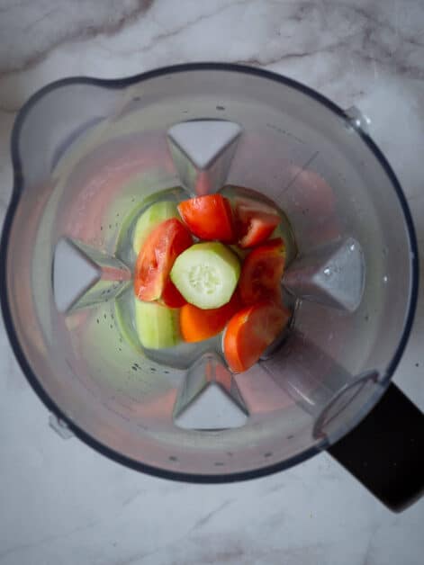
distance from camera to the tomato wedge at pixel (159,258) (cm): 59.6
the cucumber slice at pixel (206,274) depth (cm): 58.5
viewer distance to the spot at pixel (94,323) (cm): 59.4
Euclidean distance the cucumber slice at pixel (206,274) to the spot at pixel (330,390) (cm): 9.7
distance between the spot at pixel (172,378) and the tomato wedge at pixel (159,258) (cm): 7.5
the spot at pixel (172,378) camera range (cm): 61.6
